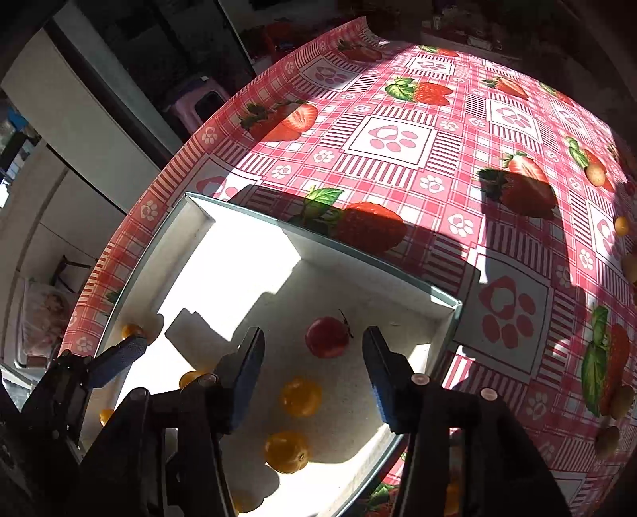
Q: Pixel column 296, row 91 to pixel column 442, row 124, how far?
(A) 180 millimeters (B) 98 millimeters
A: (A)
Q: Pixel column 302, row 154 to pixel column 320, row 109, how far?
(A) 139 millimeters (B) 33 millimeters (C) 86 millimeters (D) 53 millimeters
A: (C)
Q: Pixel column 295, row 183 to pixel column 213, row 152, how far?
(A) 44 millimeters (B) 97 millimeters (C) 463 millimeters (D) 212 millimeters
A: (B)
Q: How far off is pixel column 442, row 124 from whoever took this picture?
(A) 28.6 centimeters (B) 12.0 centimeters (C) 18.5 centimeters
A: (C)
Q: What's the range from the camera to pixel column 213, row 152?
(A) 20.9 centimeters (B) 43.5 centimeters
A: (A)
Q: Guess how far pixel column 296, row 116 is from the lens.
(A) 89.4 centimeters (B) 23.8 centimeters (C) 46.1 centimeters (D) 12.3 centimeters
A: (B)
